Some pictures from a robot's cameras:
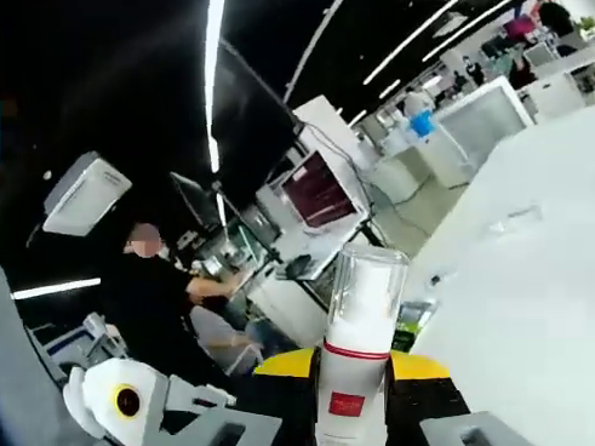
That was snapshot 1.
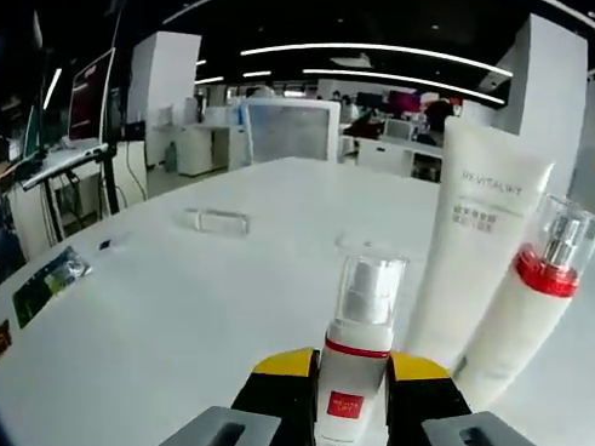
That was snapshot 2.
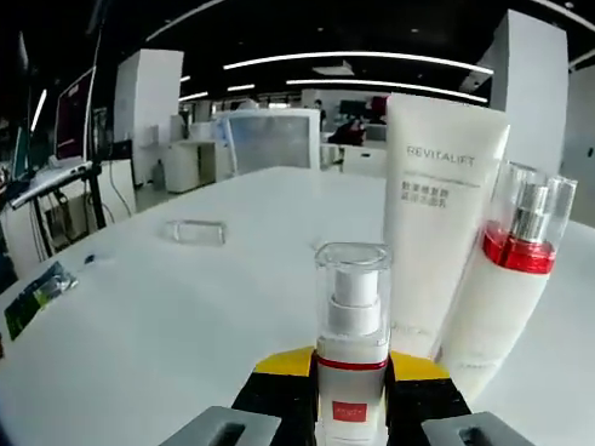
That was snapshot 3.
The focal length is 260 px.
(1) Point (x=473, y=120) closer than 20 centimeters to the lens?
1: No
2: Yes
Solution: 2
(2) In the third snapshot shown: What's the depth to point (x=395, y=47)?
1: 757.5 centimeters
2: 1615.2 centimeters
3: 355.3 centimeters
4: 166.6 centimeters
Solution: 3
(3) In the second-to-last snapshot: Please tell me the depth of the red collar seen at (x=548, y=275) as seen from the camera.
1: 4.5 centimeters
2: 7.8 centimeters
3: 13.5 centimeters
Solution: 2
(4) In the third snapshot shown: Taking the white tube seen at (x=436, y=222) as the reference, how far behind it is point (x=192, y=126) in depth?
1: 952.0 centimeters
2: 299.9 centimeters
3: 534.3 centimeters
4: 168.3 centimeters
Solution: 2
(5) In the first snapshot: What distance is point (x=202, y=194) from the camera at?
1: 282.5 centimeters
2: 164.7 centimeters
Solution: 2
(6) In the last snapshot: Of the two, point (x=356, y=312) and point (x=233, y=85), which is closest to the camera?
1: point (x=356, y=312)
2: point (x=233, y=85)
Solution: 1
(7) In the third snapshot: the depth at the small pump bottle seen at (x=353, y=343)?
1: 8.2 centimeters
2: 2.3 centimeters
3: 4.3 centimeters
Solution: 1
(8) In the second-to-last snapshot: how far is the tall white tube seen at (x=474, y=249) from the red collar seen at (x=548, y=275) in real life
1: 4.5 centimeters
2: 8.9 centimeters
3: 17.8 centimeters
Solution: 1
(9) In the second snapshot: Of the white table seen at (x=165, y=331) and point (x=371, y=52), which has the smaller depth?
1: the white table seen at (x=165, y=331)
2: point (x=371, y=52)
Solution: 1
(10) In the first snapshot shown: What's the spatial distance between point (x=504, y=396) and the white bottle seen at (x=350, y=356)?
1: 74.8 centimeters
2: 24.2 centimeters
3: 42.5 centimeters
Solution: 2
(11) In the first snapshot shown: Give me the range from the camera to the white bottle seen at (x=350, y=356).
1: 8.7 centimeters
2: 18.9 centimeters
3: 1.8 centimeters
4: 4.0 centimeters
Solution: 1
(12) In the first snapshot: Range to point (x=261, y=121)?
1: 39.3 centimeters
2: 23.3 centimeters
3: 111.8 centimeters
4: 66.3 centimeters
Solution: 4
